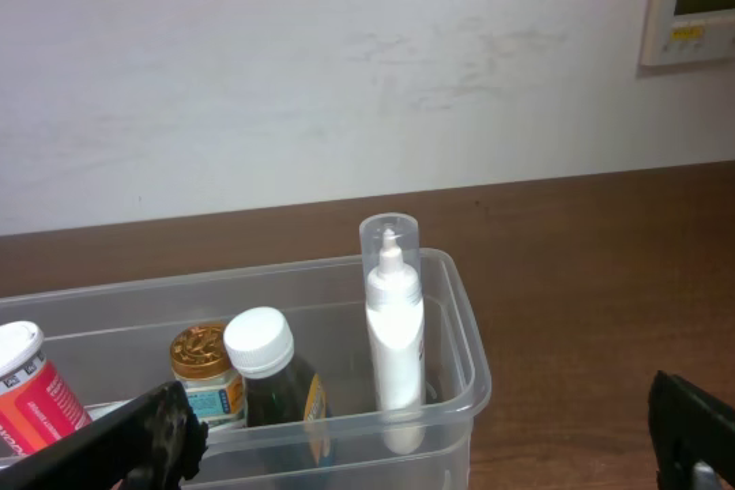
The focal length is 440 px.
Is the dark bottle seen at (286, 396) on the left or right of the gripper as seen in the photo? left
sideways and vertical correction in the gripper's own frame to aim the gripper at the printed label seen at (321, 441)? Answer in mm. left by 34 mm, then down by 83 mm
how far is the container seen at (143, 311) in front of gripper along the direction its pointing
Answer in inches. about 6.8 in
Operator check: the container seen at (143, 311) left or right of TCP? left
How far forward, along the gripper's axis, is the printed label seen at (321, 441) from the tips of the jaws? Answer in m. about 0.063 m
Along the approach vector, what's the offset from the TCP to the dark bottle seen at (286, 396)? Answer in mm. about 98 mm
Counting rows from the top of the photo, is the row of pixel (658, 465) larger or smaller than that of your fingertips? larger
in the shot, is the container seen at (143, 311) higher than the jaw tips yes
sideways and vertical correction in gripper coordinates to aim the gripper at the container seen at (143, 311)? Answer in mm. left by 171 mm, then down by 90 mm
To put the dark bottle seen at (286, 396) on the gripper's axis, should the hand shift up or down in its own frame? down
